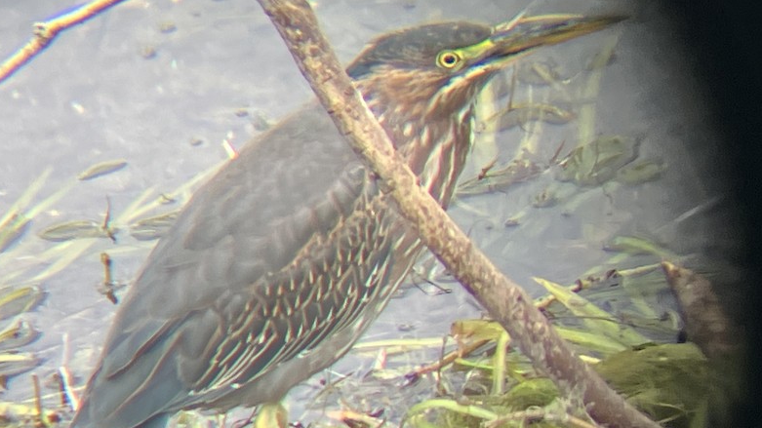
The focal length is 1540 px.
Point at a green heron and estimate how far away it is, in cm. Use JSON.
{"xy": [293, 244], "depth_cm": 72.4}
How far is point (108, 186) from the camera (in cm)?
64.1
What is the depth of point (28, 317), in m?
0.64
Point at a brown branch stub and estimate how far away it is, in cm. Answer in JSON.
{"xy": [701, 311], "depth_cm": 69.2}
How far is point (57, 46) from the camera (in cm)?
63.5
